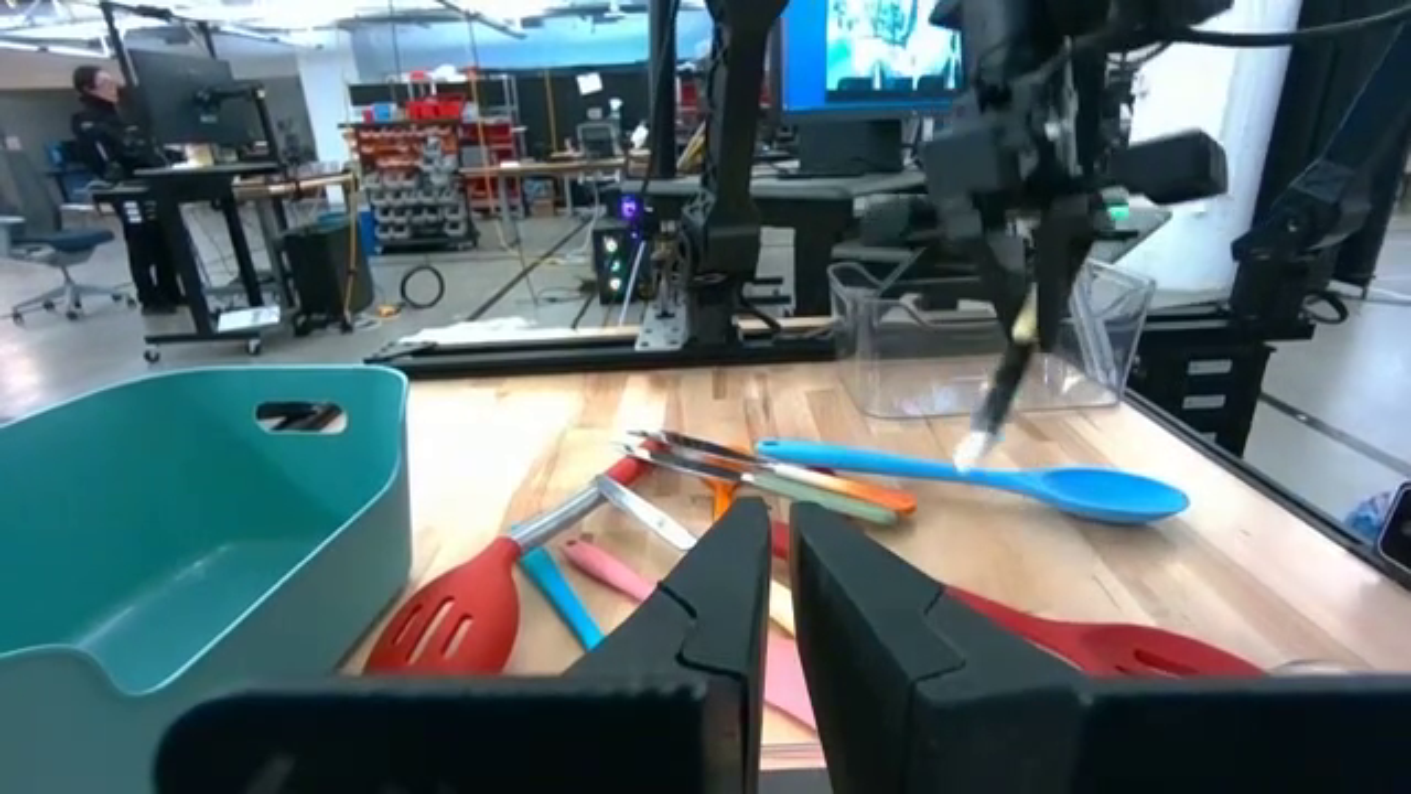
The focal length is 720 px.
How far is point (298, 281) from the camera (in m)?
3.555
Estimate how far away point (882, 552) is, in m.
0.085
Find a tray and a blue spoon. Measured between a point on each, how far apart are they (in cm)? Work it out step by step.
Tray: at (208, 532), depth ≈ 45.6 cm
Blue spoon: at (1105, 495), depth ≈ 47.2 cm
Offset in the image plane ≈ 58.8 cm
Depth offset = 47.2 - 45.6 = 1.6 cm
Distance = √(offset in the image plane² + depth offset²) = √(58.8² + 1.6²) = 58.8 cm
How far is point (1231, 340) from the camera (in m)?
0.841
